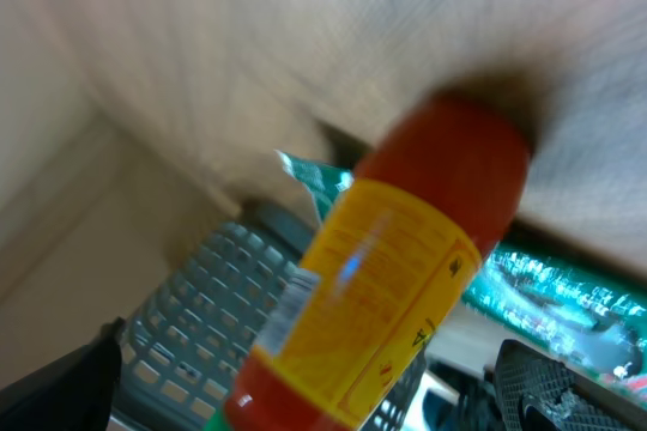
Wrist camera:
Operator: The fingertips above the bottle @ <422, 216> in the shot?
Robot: No
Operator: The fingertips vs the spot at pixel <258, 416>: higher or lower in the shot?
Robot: Higher
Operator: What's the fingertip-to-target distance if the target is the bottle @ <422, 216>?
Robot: About 6.0 cm
